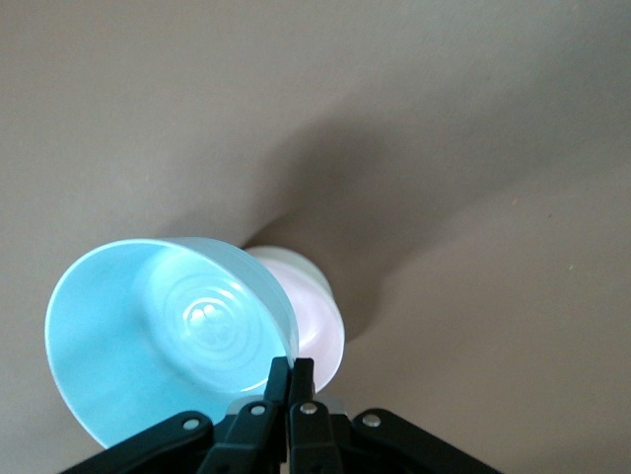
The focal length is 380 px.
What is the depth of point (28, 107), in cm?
27.7
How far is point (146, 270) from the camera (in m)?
0.198
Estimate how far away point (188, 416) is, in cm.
11.0
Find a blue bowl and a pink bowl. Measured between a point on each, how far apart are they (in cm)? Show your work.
Blue bowl: pixel (163, 336), depth: about 20.9 cm
Pink bowl: pixel (314, 321), depth: about 27.9 cm
Difference in the image plane: about 8.2 cm
Depth difference = 27.9 - 20.9 = 7.0 cm
Total distance = sqrt(difference in the image plane^2 + depth difference^2) = sqrt(8.2^2 + 7.0^2) = 10.8 cm
